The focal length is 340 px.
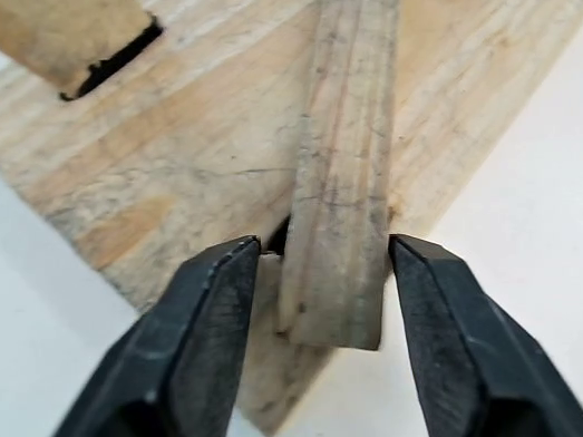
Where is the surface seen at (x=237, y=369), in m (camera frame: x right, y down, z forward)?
(-0.012, 0.034, 0.077)

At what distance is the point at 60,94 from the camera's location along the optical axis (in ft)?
0.432

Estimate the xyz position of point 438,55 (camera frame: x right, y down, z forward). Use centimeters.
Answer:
(5.5, -6.1, 12.6)

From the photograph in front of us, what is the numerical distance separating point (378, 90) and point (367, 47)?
0.72 inches

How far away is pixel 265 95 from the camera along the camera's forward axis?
4.90 inches

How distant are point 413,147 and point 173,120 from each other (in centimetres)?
8.5

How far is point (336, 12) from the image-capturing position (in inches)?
4.98

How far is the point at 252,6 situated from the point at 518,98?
4.28 inches

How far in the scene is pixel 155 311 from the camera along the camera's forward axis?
0.208 ft

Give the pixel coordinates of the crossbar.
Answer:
(340, 178)

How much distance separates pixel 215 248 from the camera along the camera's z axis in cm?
8.5

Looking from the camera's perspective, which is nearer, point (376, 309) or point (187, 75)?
point (376, 309)

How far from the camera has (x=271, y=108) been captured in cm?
12.2

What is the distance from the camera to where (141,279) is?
10.6 centimetres

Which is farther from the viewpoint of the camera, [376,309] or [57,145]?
[57,145]

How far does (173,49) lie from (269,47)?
0.121 feet

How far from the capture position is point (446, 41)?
0.128 metres
